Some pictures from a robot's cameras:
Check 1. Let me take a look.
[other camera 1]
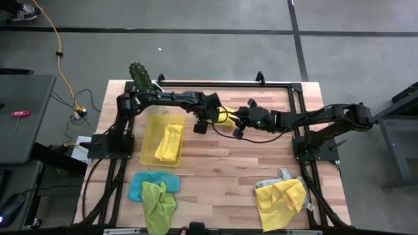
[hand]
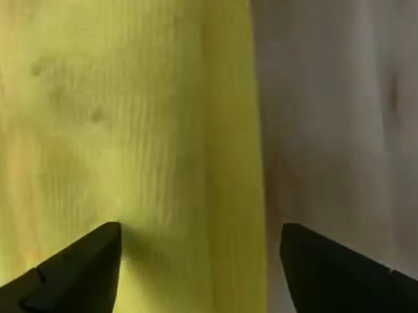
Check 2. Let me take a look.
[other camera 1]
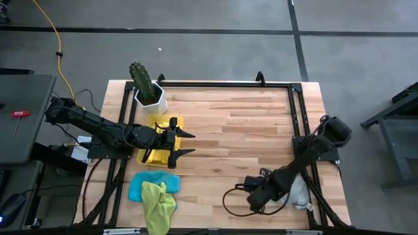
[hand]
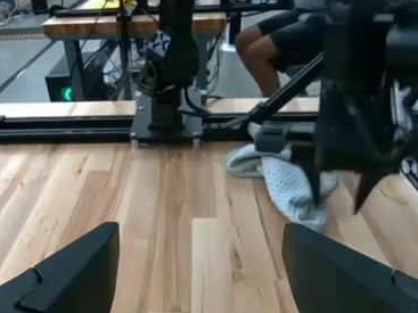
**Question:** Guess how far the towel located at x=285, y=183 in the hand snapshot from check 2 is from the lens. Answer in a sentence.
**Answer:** The depth is 50.5cm.

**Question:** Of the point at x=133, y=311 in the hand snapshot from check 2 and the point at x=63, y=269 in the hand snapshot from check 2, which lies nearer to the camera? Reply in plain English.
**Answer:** The point at x=63, y=269 in the hand snapshot from check 2, I think.

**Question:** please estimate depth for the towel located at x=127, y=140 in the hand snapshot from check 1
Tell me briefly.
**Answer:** Looks like 10.9cm.

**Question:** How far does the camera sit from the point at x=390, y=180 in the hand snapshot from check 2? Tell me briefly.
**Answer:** About 55.0cm from the camera.

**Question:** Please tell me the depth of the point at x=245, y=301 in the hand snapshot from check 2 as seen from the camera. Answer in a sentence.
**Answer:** The camera is 36.8cm from the point at x=245, y=301 in the hand snapshot from check 2.

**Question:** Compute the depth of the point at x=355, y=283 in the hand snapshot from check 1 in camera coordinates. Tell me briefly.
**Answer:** Depth: 7.1cm.

